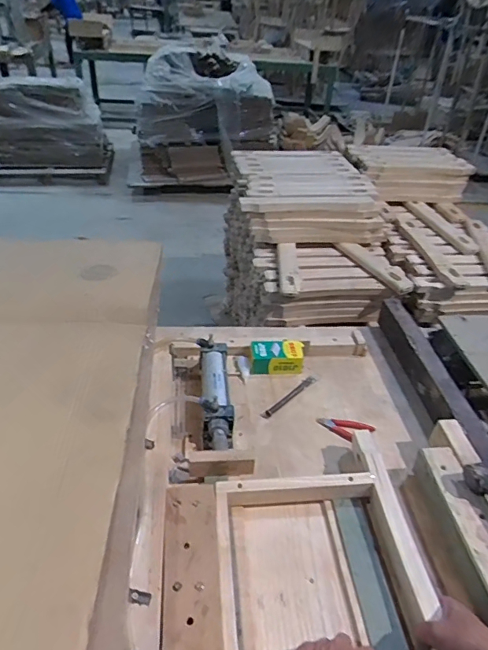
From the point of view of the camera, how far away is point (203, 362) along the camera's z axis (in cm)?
101.9

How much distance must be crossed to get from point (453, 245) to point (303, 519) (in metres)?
1.280

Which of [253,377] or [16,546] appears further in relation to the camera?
[253,377]

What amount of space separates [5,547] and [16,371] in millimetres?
295

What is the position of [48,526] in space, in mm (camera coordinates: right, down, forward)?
(-266, 275, 611)

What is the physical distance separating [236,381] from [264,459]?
8.20 inches

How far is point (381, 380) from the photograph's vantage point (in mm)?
1062

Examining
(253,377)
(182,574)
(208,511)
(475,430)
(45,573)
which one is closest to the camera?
(45,573)

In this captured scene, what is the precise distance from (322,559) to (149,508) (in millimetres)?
286

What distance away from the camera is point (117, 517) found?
0.591m

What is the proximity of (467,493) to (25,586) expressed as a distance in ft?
2.178

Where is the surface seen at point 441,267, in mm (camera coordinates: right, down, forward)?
(652, -189, 1485)

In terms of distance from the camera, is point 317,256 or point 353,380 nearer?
point 353,380

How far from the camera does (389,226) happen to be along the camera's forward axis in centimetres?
172.5

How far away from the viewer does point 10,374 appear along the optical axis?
2.539 ft

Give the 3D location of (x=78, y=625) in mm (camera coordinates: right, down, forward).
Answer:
(-181, 329, 492)

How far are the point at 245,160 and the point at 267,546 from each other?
1565 millimetres

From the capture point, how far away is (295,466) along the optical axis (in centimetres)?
87.0

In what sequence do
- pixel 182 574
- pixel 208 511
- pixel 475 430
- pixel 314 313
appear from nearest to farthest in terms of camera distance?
1. pixel 182 574
2. pixel 208 511
3. pixel 475 430
4. pixel 314 313

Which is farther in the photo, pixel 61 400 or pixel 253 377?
pixel 253 377

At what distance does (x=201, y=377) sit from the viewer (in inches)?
40.16

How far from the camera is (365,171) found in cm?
179.5

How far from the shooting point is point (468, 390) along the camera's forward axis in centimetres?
100.0
